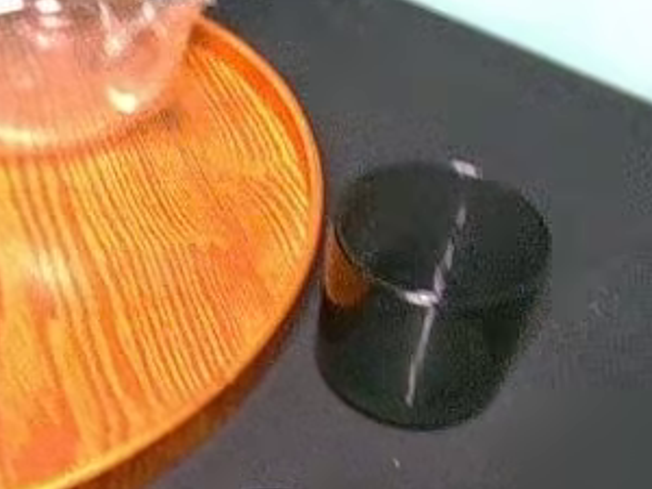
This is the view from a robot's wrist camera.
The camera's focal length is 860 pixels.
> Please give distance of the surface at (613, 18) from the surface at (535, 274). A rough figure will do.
About 23 cm
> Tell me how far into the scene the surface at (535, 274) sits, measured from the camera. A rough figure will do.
About 25 cm
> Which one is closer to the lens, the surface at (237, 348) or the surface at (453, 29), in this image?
The surface at (237, 348)
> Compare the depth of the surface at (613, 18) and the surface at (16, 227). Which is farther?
The surface at (613, 18)
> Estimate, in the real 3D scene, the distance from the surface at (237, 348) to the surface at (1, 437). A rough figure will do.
About 8 cm
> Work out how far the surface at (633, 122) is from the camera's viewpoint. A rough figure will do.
About 42 cm
